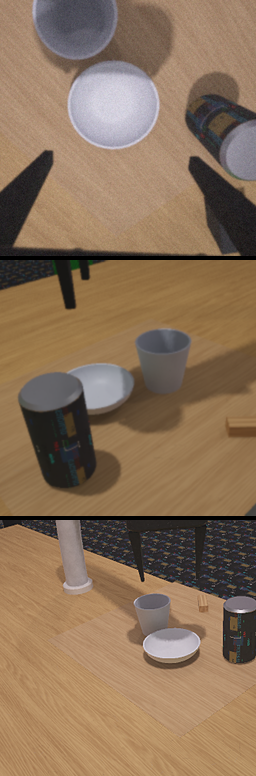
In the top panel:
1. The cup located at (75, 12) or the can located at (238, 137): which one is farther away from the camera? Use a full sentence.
Between the can located at (238, 137) and the cup located at (75, 12), the one that lies farther from the camera is the cup.
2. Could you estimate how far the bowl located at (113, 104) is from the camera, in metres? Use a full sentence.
The bowl located at (113, 104) lies at roughly 0.328 metres from the camera.
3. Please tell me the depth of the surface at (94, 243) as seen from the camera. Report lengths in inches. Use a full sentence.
Measured from the camera, the surface at (94, 243) is 16.5 inches away.
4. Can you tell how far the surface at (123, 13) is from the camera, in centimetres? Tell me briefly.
The depth of the surface at (123, 13) is 29.0 centimetres.
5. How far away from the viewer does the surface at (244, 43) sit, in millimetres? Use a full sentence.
From the viewpoint of this photo, the surface at (244, 43) is 315 millimetres away.
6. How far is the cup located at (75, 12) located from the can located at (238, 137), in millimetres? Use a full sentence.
The actual distance between the cup located at (75, 12) and the can located at (238, 137) is close to 237 millimetres.
